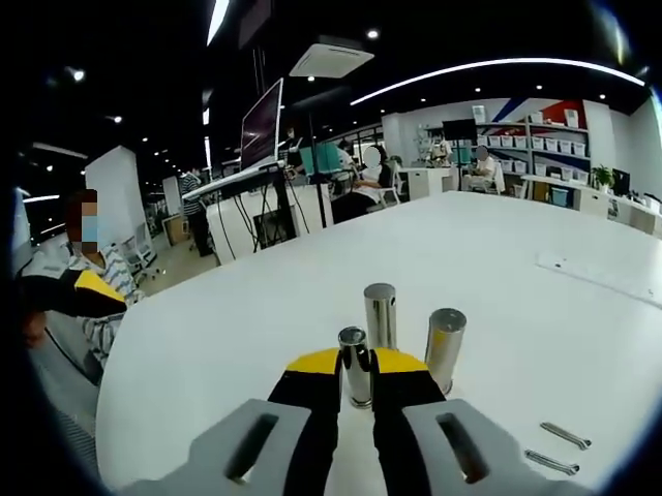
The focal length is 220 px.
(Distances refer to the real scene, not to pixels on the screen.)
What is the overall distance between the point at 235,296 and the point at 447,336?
0.895 feet

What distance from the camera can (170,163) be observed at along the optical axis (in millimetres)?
3901

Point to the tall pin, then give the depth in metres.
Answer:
(380,311), 0.129 metres

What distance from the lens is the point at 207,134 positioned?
12.540ft

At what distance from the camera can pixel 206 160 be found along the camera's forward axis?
13.842 feet

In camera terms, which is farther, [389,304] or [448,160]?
[448,160]

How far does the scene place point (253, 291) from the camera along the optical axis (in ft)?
0.93

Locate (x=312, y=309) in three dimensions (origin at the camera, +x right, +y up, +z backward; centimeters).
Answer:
(-3.4, -6.1, -23.0)

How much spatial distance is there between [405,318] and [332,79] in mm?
4317

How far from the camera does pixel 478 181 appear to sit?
10.443ft

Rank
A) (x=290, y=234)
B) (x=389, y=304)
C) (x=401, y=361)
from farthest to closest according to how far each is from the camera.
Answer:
(x=290, y=234) > (x=389, y=304) > (x=401, y=361)

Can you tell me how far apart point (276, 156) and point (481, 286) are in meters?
0.50

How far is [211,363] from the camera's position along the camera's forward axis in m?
0.16

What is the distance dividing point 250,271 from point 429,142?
18.598 feet

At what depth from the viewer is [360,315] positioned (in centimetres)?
21.1

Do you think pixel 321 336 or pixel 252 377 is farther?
pixel 321 336

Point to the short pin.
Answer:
(354, 370)

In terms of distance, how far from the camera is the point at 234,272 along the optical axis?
13.98 inches

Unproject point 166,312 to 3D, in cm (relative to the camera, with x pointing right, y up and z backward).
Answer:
(-27.3, -9.1, -24.4)
